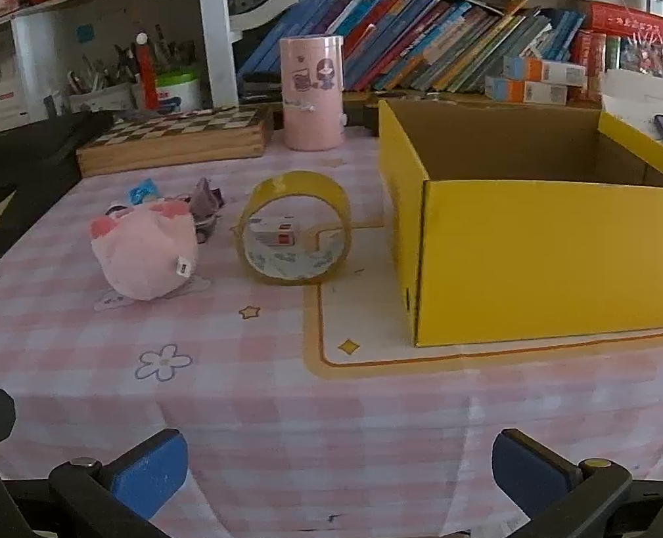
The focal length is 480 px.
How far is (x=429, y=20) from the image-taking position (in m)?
0.769

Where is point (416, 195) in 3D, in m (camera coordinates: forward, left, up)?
(0.284, -0.049, 0.043)

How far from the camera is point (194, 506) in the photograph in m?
0.357

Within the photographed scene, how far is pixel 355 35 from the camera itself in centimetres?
78.5

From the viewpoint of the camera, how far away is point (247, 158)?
0.663m

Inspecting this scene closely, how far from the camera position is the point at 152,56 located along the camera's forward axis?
2.892ft

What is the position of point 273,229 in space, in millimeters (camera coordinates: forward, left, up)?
(440, 52, 35)

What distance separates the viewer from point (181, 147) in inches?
25.78

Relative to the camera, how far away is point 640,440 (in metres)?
0.316

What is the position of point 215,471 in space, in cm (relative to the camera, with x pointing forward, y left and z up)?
(32.7, 8.4, -14.5)

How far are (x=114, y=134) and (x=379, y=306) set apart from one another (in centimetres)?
56.2

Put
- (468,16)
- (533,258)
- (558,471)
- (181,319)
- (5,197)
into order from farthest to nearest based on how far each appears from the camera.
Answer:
(468,16) > (5,197) > (181,319) > (533,258) > (558,471)

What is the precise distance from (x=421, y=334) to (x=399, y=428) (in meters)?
0.062

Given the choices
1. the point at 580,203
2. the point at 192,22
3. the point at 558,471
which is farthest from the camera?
the point at 192,22

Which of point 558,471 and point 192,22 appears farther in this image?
point 192,22

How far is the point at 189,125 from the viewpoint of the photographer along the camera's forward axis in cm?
67.7

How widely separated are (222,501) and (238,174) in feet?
1.312

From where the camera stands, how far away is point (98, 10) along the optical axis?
0.915 meters

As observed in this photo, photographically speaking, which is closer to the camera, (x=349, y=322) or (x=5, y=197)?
(x=349, y=322)

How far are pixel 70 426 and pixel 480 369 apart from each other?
28.8cm

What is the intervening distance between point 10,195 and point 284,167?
0.412 metres

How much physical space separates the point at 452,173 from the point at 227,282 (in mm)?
242

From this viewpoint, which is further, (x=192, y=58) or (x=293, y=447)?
(x=192, y=58)
